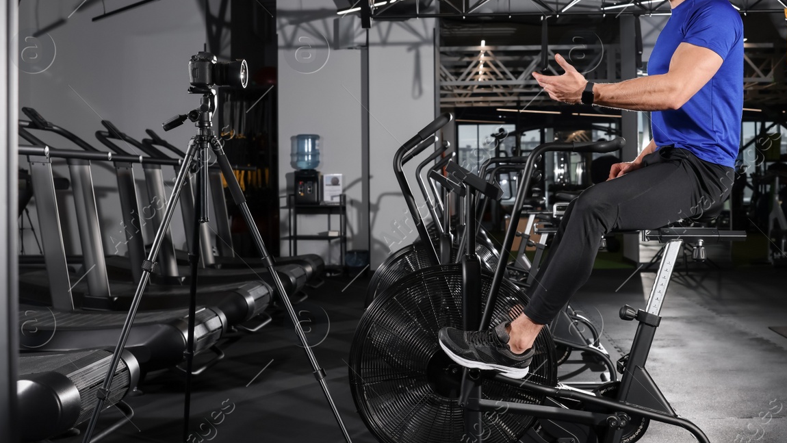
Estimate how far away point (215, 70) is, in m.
2.537
